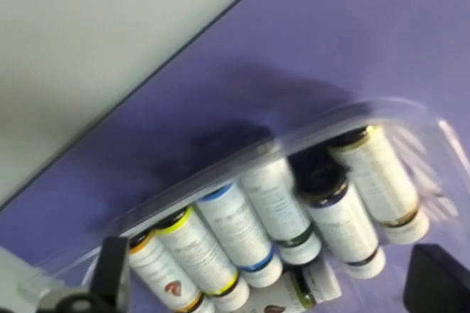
<question>Suppose the camera were aimed squarely at the white-capped bottle seen at 232,220. Which way, left or right, should it pan to center the small white-labelled bottle seen at 159,272?</question>
<answer>left</answer>
<question>After img = np.fliplr(img), which side of the small white-labelled bottle seen at 159,272 is the white-capped bottle seen at 232,220 on, left or right?</question>
<answer>left</answer>
<question>If the photo is cropped starting at the upper edge, would the white-capped bottle seen at 232,220 be removed before the small white-labelled bottle seen at 159,272?</question>
<answer>yes</answer>
